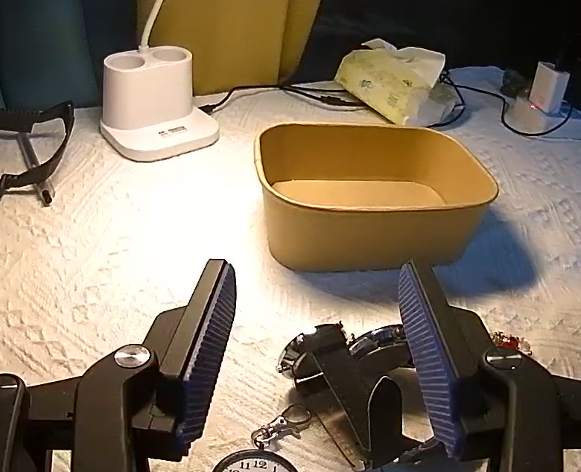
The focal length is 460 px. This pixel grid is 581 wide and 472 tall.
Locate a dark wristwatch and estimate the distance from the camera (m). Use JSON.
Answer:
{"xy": [360, 385], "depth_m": 0.194}

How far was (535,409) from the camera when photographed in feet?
0.22

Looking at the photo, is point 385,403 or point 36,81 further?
point 36,81

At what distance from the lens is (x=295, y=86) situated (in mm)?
549

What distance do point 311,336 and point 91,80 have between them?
37.9 centimetres

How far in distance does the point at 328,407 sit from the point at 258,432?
0.04 m

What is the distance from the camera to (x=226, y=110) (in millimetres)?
483

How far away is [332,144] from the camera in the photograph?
352 mm

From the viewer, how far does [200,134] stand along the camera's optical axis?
0.41 metres

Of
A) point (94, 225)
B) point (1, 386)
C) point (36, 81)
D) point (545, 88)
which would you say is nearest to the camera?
point (1, 386)

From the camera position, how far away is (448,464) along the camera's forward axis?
19.3 centimetres

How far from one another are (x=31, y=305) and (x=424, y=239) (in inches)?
9.64

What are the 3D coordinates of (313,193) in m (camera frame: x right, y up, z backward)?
(0.018, 0.033, -0.357)

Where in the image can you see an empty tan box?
[375, 196]

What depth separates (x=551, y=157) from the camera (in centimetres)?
46.2

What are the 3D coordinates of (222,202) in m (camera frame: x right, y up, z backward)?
(-0.052, 0.025, -0.347)

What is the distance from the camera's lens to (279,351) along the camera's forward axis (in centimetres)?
24.5

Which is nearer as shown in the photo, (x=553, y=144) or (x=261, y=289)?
(x=261, y=289)

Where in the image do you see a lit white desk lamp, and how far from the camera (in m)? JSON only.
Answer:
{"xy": [159, 109], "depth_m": 0.405}

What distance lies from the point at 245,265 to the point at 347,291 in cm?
6.7
